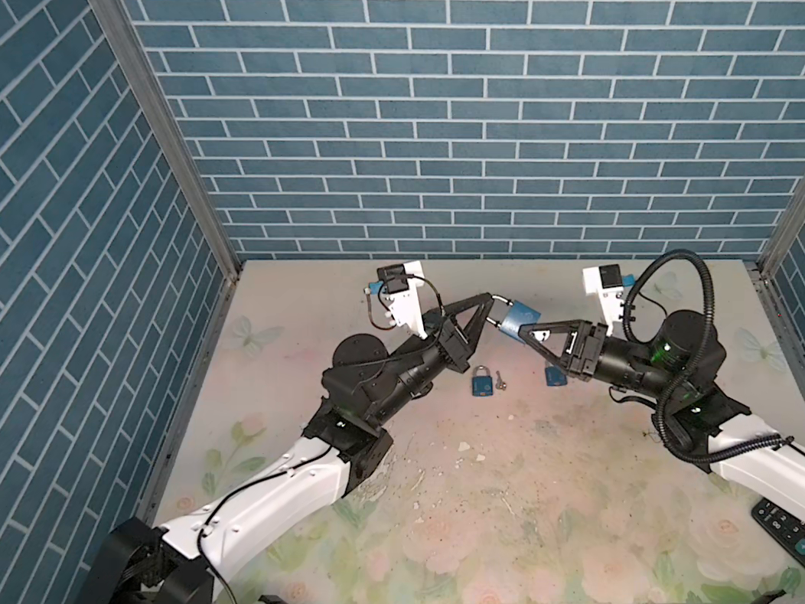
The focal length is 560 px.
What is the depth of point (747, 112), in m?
0.993
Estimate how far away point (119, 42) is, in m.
0.870
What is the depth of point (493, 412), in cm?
100.8
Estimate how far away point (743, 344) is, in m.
1.111
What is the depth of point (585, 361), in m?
0.646
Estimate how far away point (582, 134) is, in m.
1.027
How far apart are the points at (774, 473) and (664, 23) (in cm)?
69.4
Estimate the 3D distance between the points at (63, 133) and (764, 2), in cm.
102.9
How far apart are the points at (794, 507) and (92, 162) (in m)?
0.995
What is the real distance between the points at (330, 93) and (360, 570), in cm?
77.4
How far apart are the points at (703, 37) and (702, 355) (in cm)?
59.9
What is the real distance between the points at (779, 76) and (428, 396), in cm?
79.5
